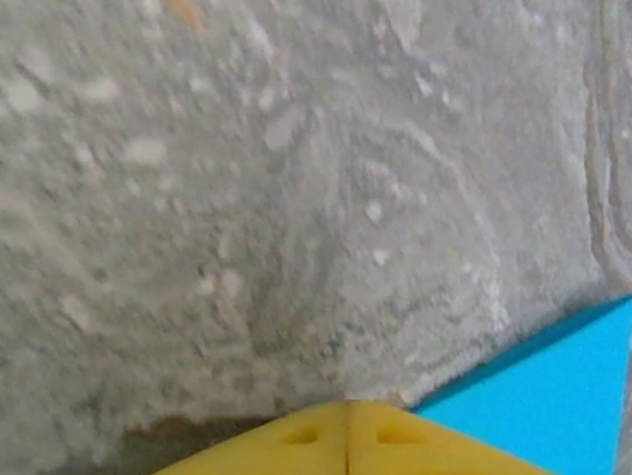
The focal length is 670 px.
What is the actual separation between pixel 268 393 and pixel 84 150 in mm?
40

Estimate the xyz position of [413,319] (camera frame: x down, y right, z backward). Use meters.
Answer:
(0.012, 0.014, -0.098)

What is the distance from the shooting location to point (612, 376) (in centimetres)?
13.1

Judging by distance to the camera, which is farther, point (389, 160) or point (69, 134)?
point (389, 160)

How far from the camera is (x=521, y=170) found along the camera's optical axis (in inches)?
3.96

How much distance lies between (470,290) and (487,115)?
0.027m

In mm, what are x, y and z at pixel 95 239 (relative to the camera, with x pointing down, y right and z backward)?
(0, -22, -67)

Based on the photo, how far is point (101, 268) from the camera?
6.9cm

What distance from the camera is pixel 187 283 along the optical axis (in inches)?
2.96

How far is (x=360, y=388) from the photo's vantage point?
97mm

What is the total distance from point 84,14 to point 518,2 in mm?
57

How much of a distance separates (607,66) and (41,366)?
0.091m

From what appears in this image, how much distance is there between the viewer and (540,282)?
4.43 inches

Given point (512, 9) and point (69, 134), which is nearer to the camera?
point (69, 134)

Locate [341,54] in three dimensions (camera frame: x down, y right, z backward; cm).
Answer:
(-2.1, 0.3, -7.6)

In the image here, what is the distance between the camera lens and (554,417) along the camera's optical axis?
0.404 ft

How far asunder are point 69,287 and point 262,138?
2.5 centimetres

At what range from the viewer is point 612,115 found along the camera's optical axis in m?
0.109

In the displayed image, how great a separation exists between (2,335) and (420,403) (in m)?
0.063

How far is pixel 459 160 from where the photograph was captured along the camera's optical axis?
0.092m
